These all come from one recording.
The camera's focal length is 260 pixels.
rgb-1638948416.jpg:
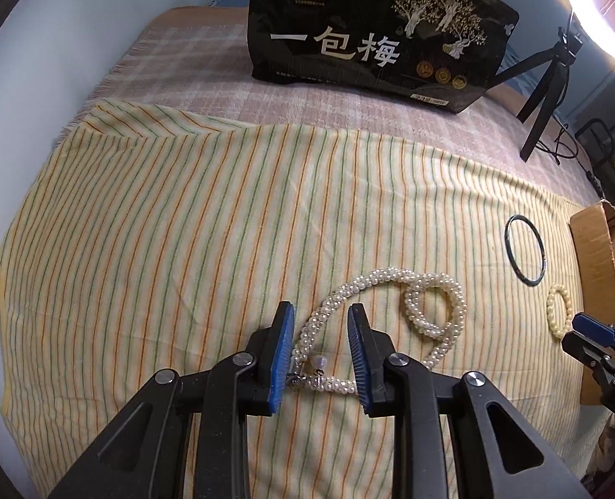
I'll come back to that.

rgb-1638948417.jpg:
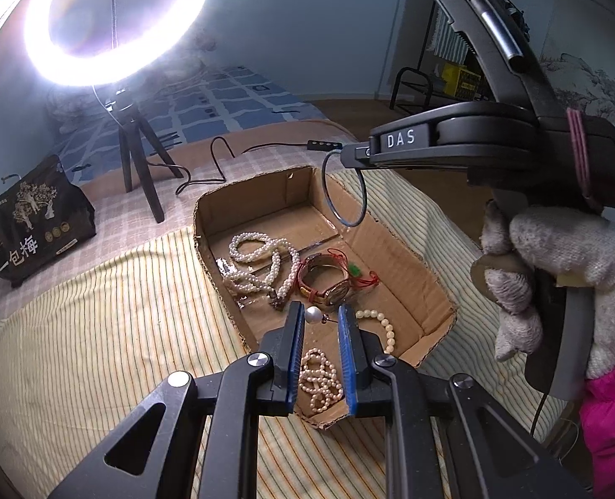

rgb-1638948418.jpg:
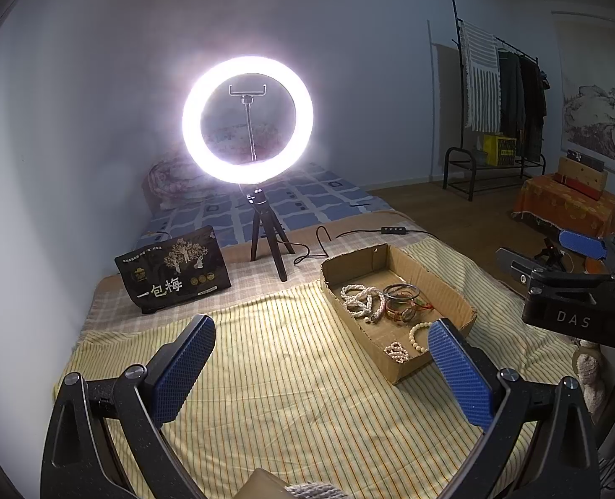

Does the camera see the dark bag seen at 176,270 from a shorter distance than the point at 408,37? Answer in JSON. {"estimate": true}
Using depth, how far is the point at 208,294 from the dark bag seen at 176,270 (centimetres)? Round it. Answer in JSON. {"estimate_cm": 9}
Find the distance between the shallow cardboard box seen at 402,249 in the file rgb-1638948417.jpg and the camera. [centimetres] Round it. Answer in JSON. {"estimate_cm": 25}
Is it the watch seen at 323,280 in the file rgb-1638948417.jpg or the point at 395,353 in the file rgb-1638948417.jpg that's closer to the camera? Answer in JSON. {"estimate": "point at 395,353 in the file rgb-1638948417.jpg"}
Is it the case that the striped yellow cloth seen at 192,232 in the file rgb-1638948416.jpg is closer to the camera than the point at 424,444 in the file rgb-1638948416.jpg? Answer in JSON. {"estimate": false}
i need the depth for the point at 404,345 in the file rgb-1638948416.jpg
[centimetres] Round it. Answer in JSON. {"estimate_cm": 14}
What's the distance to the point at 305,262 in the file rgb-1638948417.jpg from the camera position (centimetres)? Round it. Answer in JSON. {"estimate_cm": 28}
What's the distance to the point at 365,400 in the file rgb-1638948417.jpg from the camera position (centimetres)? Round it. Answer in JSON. {"estimate_cm": 6}
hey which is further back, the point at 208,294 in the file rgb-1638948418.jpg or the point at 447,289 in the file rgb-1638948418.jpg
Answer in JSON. {"estimate": "point at 208,294 in the file rgb-1638948418.jpg"}
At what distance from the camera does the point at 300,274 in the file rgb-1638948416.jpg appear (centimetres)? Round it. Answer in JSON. {"estimate_cm": 15}
